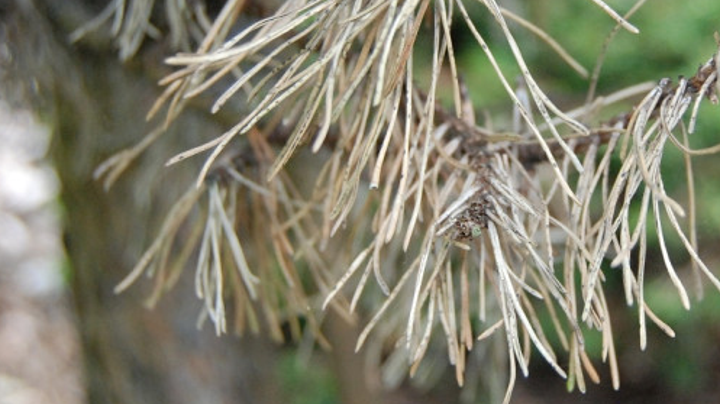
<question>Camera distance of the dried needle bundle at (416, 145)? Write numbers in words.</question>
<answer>Two hundred seventy-two millimetres.</answer>
